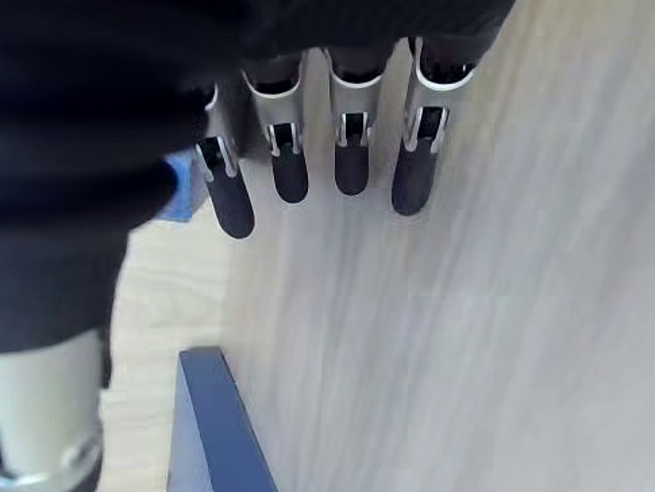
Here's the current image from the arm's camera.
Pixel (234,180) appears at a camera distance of 14.8 centimetres.
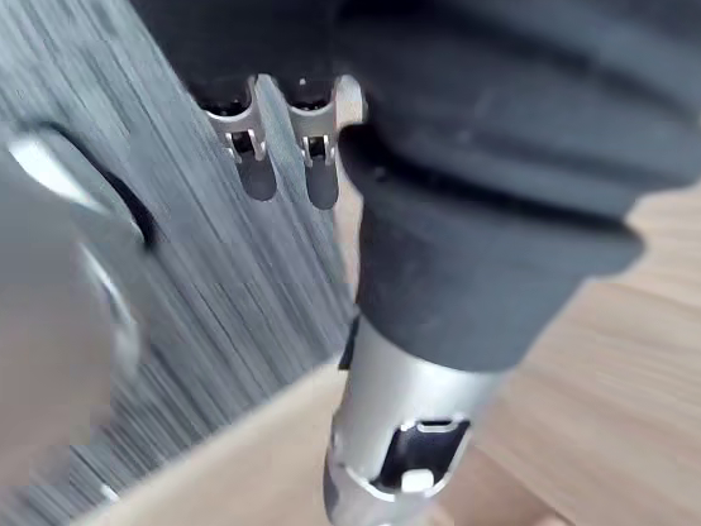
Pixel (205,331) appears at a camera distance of 59.3 centimetres.
